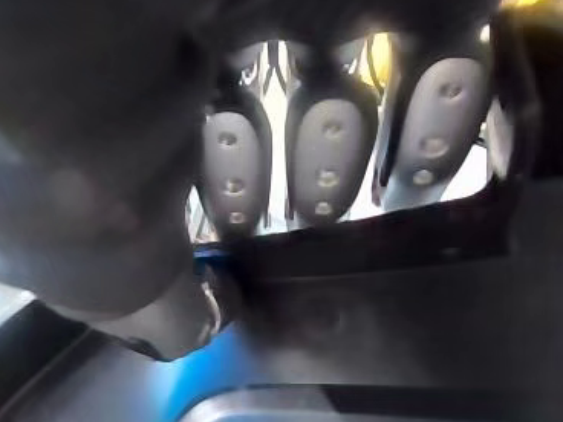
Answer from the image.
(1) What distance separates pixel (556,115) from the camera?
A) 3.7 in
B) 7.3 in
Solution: A) 3.7 in
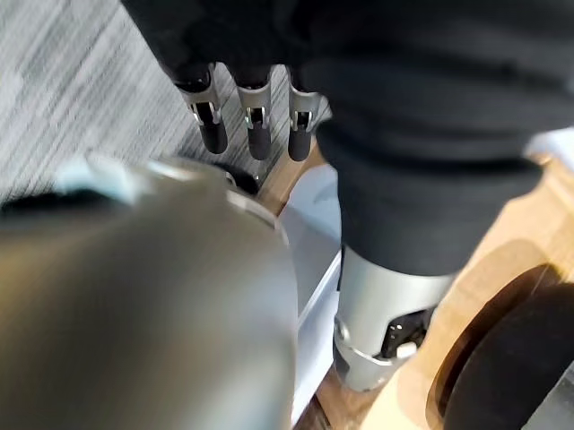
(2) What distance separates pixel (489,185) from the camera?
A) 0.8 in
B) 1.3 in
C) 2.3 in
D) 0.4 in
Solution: C) 2.3 in
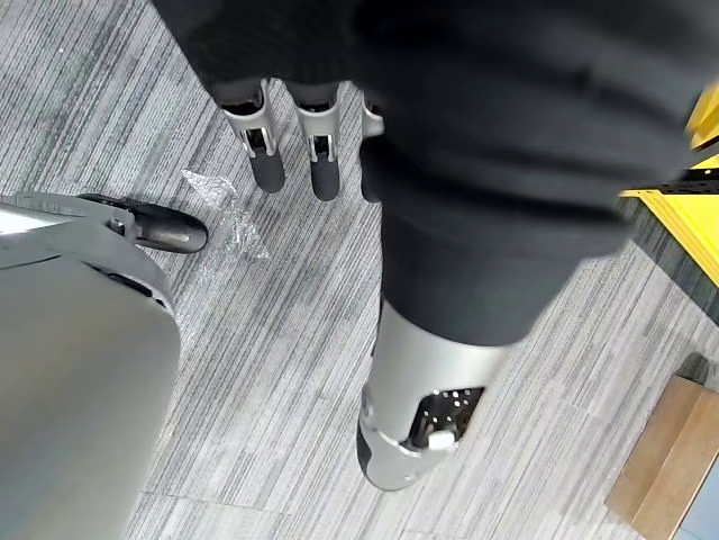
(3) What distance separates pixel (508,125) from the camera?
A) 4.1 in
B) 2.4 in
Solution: B) 2.4 in
